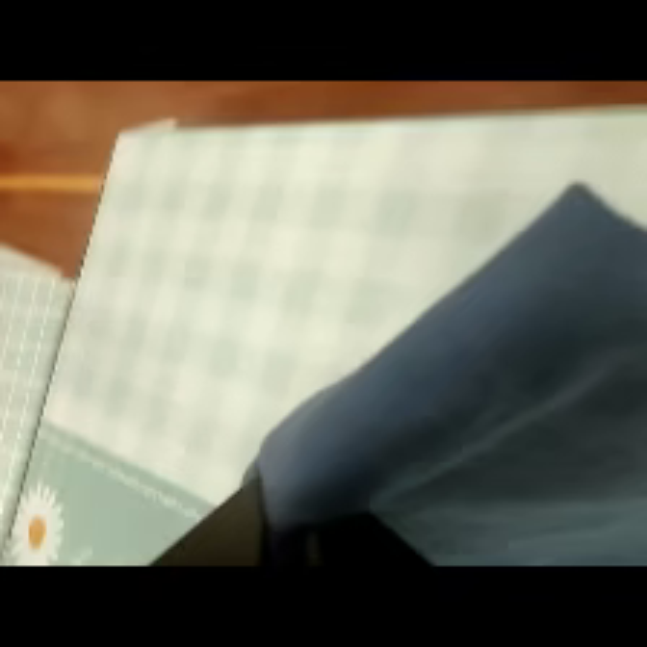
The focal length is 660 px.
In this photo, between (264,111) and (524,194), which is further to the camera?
(264,111)

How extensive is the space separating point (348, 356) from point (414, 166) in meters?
0.170

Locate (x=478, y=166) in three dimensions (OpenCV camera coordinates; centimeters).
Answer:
(15.3, -15.0, 51.4)

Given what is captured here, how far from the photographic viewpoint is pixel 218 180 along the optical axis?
72.4cm

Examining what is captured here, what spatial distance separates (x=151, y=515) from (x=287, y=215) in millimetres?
350

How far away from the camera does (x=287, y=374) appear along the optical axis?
613 mm

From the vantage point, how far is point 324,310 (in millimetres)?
599

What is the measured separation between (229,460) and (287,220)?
242 mm

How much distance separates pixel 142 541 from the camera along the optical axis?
0.721 meters

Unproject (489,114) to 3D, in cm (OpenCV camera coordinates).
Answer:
(16.4, -19.4, 52.3)

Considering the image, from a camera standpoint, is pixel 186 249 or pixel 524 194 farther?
pixel 186 249

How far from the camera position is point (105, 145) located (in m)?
0.888

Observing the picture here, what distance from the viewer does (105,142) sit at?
2.917 ft

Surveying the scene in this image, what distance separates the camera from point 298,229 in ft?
2.083

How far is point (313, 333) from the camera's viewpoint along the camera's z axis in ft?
1.966

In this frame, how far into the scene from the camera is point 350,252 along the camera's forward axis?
0.588 meters

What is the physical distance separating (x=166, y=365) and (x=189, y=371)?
1.55 inches

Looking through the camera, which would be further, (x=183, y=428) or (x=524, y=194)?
(x=183, y=428)

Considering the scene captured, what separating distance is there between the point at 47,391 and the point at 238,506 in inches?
31.14

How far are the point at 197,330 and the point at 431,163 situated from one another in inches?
11.62

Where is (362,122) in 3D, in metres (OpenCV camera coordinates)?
(0.074, -0.216, 0.604)
